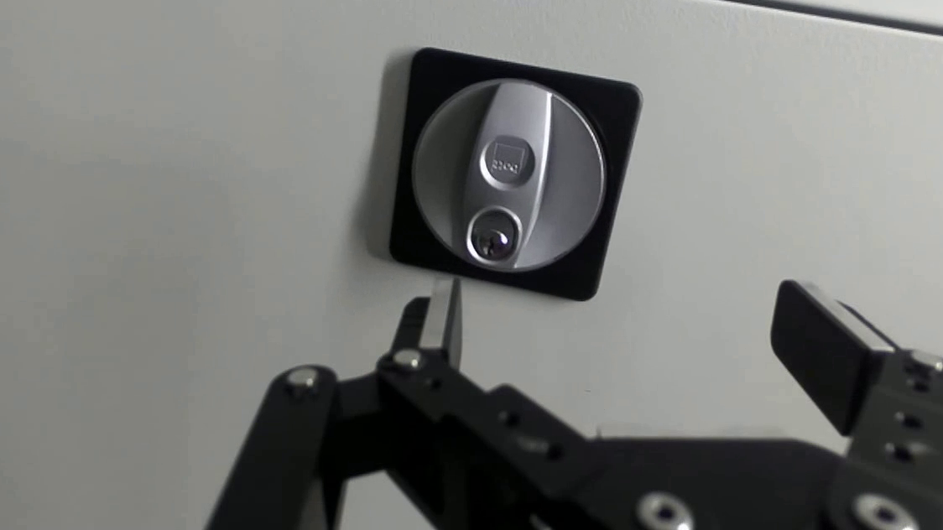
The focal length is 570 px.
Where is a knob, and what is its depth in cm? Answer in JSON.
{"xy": [510, 170], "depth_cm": 22.6}
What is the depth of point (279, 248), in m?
0.260
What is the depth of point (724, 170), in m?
0.231
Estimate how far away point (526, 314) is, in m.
0.254
